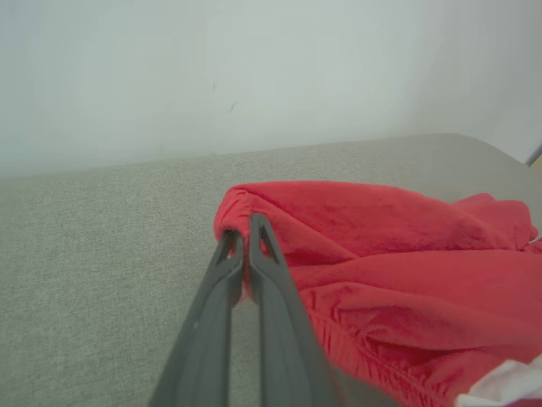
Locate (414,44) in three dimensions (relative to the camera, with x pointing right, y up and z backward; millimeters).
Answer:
(274, 304, -555)

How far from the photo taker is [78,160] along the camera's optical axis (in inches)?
16.50

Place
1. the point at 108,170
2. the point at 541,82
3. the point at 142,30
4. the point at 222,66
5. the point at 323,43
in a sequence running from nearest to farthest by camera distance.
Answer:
the point at 108,170, the point at 142,30, the point at 222,66, the point at 323,43, the point at 541,82

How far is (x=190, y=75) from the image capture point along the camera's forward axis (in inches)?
16.51

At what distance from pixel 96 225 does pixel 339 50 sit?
0.481 m

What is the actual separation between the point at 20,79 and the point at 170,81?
198 millimetres

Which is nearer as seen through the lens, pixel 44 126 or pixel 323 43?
pixel 44 126

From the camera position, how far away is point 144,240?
0.717 ft

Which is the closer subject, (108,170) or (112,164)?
(108,170)

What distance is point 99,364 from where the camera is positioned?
0.472ft

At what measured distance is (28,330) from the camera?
0.482ft

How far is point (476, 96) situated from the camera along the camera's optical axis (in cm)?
71.5

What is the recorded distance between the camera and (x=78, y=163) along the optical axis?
42.1cm

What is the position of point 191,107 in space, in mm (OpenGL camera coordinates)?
(-132, 159, -449)

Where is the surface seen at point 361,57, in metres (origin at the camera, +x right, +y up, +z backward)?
(0.165, 0.267, -0.525)

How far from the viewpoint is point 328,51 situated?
0.491 metres

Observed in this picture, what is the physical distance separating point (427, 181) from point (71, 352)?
43.3 centimetres

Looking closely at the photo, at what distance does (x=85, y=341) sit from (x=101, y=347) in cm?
1.1

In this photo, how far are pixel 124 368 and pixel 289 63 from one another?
0.483 meters

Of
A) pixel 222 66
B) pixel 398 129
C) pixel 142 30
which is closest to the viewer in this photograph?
pixel 142 30

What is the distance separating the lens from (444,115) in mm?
711

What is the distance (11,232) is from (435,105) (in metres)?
0.806

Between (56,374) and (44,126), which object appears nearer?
(56,374)
